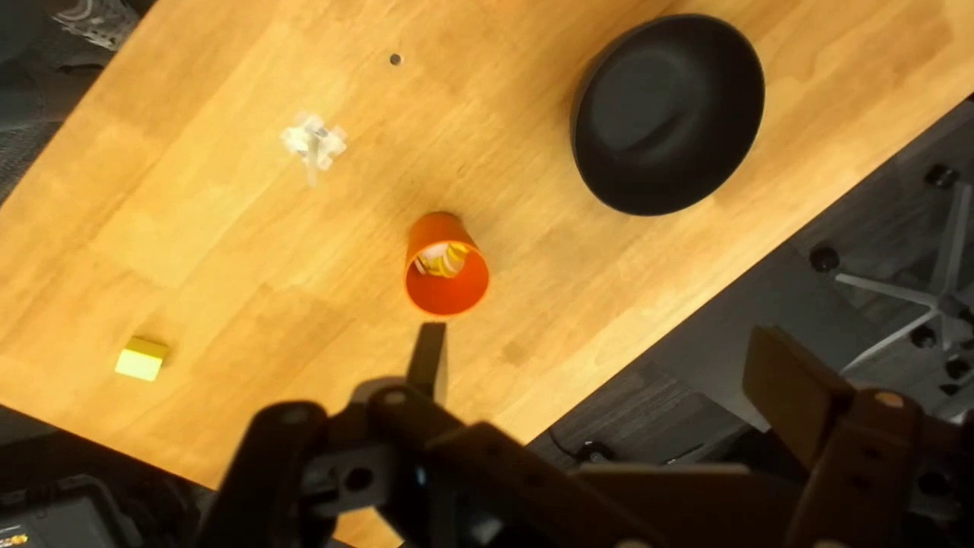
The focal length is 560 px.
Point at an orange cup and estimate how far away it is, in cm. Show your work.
Position in the image: (444, 295)
Opposite edges: (447, 213), (447, 315)
Size in pixels = 315 − 213 = 102 px
True size ≈ 9.7 cm
Distance from the camera = focal length × true size / size in pixels = 560 × 9.7 / 102 = 53.3 cm
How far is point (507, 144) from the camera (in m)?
0.520
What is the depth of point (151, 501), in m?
1.375
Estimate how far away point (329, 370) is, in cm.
61.8
